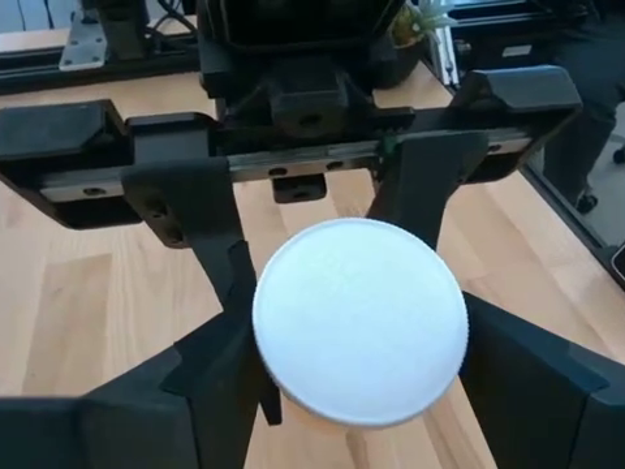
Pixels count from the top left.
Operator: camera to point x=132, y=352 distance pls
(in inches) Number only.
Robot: 11.0
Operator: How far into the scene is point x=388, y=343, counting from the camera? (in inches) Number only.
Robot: 3.3
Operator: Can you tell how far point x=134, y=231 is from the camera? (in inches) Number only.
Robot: 13.9
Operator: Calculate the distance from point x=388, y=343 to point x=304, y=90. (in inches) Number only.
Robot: 3.1
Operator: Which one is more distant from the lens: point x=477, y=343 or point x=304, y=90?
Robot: point x=304, y=90
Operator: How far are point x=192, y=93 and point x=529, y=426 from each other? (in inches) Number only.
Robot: 20.0
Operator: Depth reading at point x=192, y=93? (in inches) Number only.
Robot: 19.8
